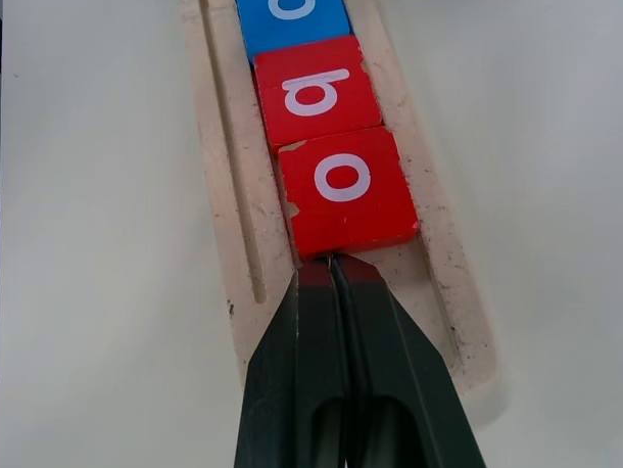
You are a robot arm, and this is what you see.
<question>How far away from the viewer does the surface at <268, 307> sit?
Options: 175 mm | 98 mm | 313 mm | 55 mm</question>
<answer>98 mm</answer>
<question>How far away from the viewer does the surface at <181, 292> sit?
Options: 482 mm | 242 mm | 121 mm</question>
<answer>121 mm</answer>
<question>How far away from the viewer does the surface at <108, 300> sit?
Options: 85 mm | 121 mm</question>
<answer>121 mm</answer>
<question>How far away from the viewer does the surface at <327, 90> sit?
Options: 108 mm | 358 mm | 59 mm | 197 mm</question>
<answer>108 mm</answer>
